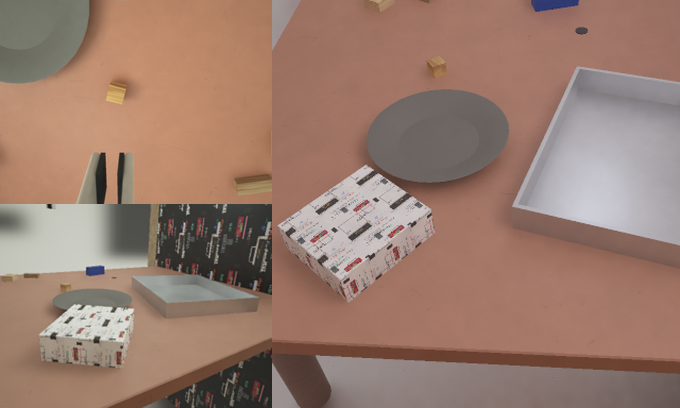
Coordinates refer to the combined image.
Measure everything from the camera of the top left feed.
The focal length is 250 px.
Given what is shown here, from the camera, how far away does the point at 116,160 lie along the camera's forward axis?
401mm

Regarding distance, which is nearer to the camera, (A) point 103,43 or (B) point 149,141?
(A) point 103,43

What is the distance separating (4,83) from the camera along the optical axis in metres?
0.366

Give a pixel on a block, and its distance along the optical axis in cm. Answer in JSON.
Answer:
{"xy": [116, 92], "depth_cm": 34.5}

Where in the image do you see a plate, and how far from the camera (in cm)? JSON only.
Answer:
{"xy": [39, 37], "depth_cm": 34.3}

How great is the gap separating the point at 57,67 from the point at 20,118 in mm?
109

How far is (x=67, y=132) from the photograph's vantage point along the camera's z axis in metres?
0.388

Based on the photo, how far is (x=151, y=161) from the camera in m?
0.401

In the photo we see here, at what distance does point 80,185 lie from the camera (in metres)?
0.414

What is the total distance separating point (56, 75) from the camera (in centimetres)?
36.2

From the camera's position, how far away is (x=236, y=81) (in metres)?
0.364

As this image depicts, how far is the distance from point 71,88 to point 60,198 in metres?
0.194

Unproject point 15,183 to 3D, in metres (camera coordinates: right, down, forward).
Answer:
(-0.200, 0.135, 0.413)

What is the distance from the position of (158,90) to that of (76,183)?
0.677ft

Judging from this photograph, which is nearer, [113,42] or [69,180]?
[113,42]

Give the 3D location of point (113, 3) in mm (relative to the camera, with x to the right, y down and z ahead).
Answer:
(-30, -133, 335)

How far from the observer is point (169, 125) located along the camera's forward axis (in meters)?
0.384

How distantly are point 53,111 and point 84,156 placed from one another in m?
0.087

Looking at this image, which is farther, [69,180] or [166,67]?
[69,180]
